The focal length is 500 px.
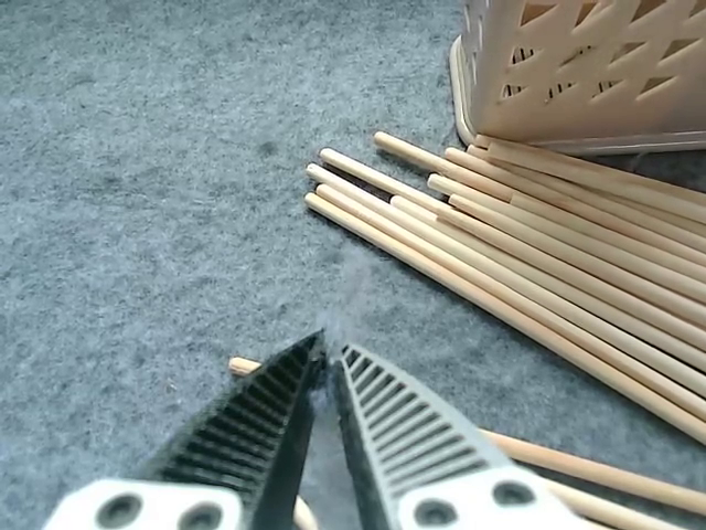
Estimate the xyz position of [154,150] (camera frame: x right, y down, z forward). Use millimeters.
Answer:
(-87, -51, 219)

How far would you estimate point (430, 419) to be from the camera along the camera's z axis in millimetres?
98

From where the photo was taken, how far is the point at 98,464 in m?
0.166

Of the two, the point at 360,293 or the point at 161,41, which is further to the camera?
the point at 161,41

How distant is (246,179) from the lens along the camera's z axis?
8.20 inches

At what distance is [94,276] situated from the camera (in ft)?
0.641

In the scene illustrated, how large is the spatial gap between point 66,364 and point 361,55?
17.9 centimetres

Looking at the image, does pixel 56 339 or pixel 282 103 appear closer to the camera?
pixel 56 339

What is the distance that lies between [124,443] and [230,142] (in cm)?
12.6

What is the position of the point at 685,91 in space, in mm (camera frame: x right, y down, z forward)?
(113, -60, 169)

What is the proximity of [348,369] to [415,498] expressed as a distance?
49 mm

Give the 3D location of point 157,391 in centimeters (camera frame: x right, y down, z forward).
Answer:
(-6.8, 4.4, 17.4)

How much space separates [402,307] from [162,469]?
0.109 m

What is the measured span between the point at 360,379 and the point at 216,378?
0.251 feet

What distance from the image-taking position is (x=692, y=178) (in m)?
0.190

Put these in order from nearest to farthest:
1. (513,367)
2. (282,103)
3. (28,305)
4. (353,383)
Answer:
(353,383), (513,367), (28,305), (282,103)

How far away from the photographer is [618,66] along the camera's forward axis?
0.161m

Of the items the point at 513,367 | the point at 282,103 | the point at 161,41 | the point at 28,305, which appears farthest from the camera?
the point at 161,41

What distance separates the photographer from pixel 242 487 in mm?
81

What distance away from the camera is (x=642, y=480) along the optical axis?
14.5cm

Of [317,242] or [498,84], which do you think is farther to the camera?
[317,242]

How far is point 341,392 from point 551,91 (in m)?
0.126

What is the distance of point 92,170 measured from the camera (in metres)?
0.217
